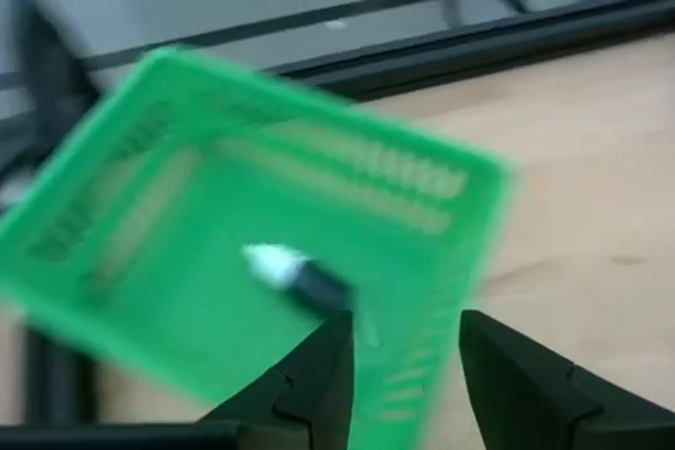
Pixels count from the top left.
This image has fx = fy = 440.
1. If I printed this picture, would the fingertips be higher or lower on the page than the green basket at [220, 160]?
lower
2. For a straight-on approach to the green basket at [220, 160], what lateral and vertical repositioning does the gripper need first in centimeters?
8.2 to the left and 2.2 up
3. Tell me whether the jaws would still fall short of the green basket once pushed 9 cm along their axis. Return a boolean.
true
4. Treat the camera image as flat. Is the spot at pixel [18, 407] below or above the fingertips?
below
